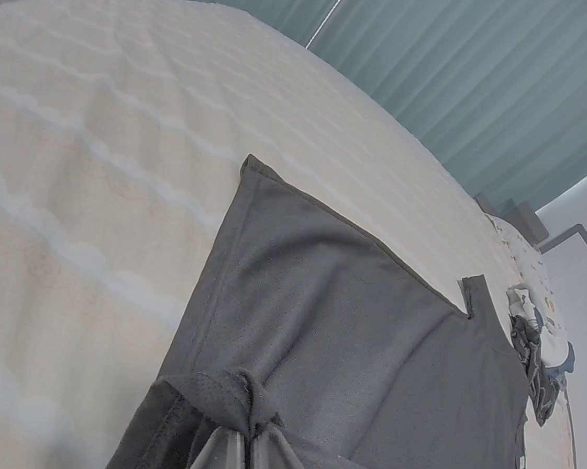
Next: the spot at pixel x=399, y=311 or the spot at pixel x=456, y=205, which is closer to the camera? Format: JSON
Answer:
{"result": "spot at pixel x=399, y=311"}
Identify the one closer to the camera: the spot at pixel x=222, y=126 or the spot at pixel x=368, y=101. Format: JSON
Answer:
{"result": "spot at pixel x=222, y=126"}
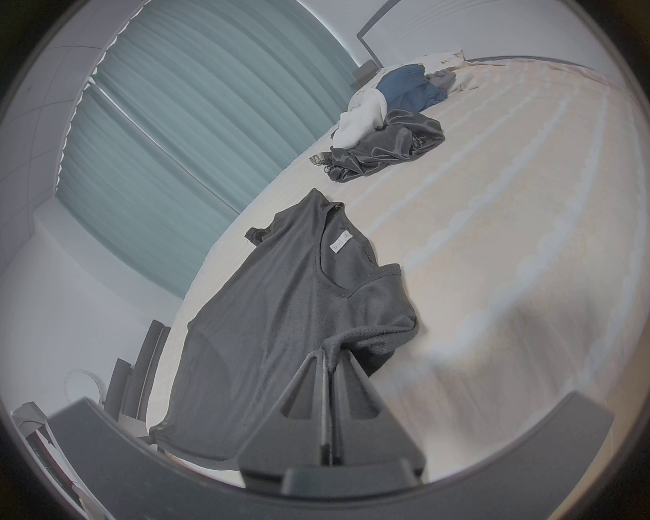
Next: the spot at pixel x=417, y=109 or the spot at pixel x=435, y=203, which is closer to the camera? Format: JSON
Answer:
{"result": "spot at pixel x=435, y=203"}
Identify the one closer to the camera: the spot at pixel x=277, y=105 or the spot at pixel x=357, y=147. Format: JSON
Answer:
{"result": "spot at pixel x=357, y=147"}
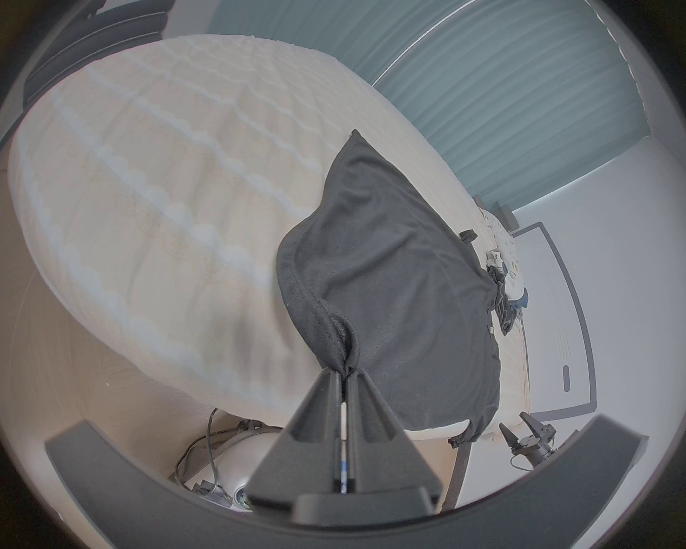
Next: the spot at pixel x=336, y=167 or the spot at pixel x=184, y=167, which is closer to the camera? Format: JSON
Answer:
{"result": "spot at pixel x=184, y=167"}
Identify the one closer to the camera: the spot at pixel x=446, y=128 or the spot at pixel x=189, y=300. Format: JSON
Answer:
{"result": "spot at pixel x=189, y=300"}
